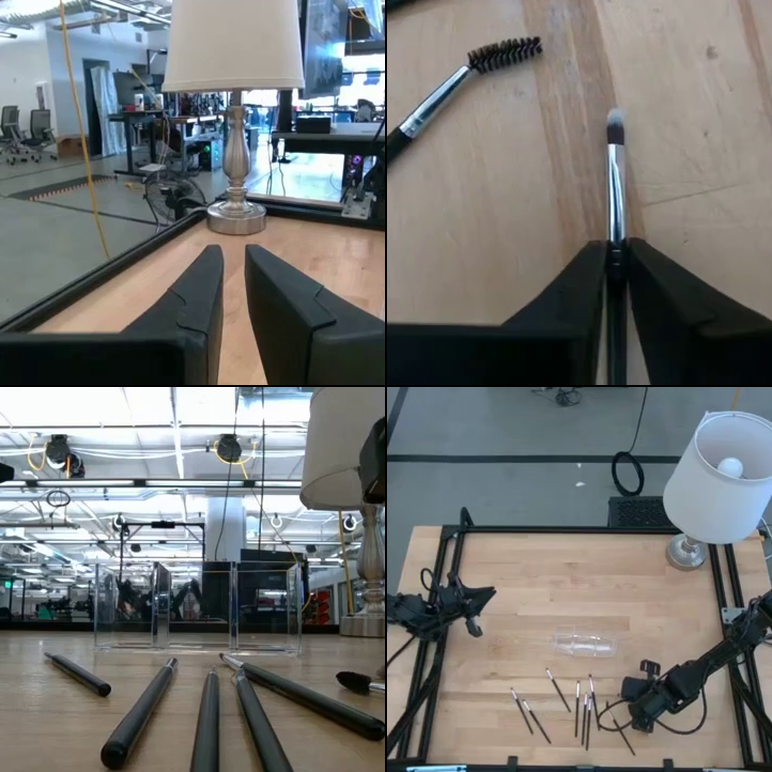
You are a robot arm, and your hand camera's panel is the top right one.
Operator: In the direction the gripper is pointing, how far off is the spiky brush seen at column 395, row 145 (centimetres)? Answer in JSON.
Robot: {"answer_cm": 1.4}
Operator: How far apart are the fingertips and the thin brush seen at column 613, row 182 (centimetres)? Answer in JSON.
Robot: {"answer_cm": 2.2}
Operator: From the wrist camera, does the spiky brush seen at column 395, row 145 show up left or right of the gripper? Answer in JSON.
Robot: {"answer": "left"}
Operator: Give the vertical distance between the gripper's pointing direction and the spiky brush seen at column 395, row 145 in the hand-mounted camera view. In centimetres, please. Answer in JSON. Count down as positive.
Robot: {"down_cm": -3.1}
